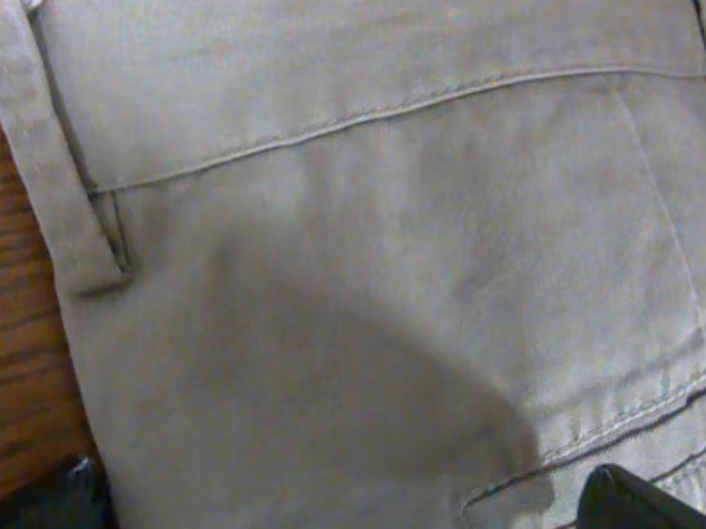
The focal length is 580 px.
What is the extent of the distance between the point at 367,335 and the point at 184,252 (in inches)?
1.48

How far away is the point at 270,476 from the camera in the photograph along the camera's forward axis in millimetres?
102

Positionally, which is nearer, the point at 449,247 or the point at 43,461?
the point at 43,461

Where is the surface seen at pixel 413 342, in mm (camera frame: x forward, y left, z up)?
(116, -12, -16)

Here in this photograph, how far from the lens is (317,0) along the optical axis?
12.1 cm

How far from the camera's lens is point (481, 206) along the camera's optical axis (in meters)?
0.129

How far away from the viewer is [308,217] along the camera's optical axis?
0.362 ft

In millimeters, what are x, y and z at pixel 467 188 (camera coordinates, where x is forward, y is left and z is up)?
(128, -25, 17)

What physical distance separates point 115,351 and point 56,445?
18 mm

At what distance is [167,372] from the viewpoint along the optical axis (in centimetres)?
9.7

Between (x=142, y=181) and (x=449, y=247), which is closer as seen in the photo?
(x=142, y=181)

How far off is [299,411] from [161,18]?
0.249 ft

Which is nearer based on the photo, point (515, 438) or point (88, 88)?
point (88, 88)

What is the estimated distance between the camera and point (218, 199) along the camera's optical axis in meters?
0.104

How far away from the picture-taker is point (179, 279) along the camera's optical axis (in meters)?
0.100

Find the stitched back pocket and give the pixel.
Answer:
[667, 442]

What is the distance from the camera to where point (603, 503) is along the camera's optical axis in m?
0.088

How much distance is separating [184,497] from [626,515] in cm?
6.9
